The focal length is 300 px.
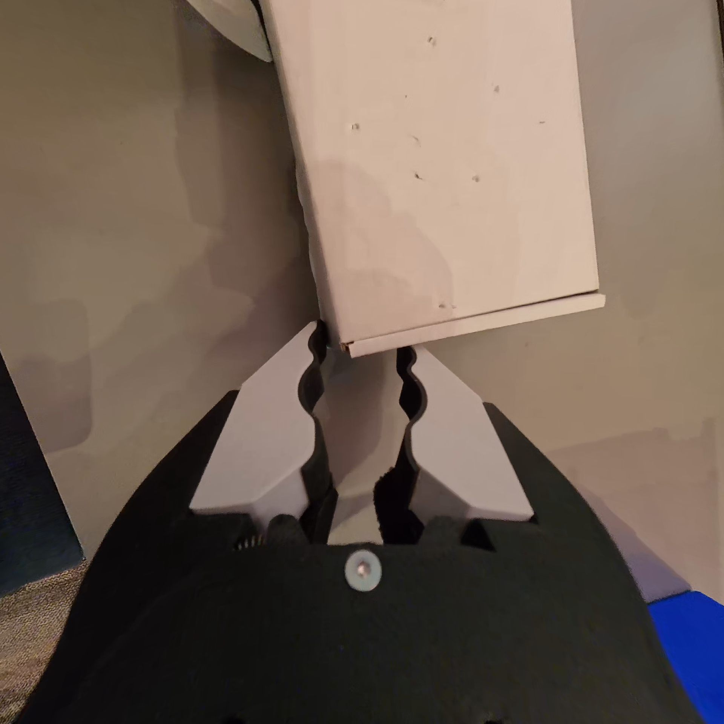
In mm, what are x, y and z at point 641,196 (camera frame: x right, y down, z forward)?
(164, -97, 178)

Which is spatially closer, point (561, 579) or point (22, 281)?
point (561, 579)

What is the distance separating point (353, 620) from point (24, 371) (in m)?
0.189

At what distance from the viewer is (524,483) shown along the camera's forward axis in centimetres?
6.8

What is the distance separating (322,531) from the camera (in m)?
0.171

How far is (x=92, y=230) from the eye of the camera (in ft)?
0.464

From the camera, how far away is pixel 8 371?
14.8 centimetres

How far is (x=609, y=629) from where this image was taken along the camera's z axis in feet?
0.153

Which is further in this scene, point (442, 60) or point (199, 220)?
point (199, 220)

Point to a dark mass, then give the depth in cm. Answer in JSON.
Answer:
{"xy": [27, 490], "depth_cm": 16.2}

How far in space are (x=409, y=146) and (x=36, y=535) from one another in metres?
0.280

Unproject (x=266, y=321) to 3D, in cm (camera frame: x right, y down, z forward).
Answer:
(-4.9, -2.1, 15.7)

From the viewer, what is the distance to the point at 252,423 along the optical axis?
3.26 inches

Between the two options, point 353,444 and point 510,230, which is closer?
point 510,230

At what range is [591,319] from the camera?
7.16 inches

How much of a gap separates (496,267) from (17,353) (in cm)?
21.6

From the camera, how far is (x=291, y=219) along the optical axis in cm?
15.4
